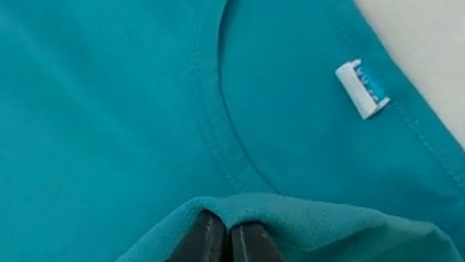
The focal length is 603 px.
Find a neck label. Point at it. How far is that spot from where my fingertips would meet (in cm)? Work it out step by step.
Where the fingertips would meet: at (216, 217), depth ≈ 14.9 cm
Neck label: at (362, 87), depth ≈ 26.9 cm
Forward = object depth - fingertip depth = 26.9 - 14.9 = 12.0 cm
Right of the fingertips ≈ 6.3 cm
Down from the fingertips ≈ -4.3 cm
Straight-line distance = sqrt(forward^2 + right^2 + down^2) = sqrt(12.0^2 + 6.3^2 + (-4.3)^2) = 14.2 cm
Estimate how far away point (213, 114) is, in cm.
28.3
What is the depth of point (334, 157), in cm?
27.0
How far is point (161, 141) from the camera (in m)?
0.285
